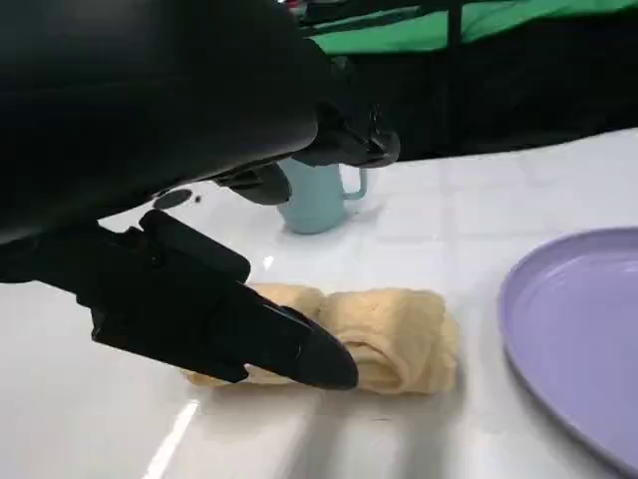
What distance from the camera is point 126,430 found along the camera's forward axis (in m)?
0.264

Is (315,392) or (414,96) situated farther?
(414,96)

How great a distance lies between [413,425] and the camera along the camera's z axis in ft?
0.736

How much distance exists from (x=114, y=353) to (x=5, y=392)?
3.59 inches

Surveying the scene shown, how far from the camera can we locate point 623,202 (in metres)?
0.352

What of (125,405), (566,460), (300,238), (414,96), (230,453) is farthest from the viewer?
(414,96)

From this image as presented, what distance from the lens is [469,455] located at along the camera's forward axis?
0.204 m

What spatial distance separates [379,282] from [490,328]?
98 mm

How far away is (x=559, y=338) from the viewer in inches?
9.45

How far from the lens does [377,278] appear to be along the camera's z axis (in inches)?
13.35

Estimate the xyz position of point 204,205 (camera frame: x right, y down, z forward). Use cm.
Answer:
(-16.6, -5.0, 54.8)

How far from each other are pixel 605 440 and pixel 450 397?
7.7cm

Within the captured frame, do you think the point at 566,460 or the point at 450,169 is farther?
the point at 450,169

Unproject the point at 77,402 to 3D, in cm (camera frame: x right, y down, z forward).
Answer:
(-18.8, 12.3, 29.5)

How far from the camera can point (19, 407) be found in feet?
0.998

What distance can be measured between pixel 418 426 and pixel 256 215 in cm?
33.0

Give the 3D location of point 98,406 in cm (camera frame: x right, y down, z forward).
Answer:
(-16.7, 12.3, 28.8)

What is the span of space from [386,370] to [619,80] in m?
0.738

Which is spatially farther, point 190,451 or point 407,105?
point 407,105

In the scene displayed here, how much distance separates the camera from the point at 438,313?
0.222 m

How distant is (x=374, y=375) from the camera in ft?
0.663

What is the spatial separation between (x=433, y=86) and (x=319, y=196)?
1.564 ft

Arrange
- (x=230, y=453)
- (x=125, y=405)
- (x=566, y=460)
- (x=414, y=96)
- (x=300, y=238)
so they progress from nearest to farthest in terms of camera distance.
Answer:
(x=566, y=460) → (x=230, y=453) → (x=125, y=405) → (x=300, y=238) → (x=414, y=96)
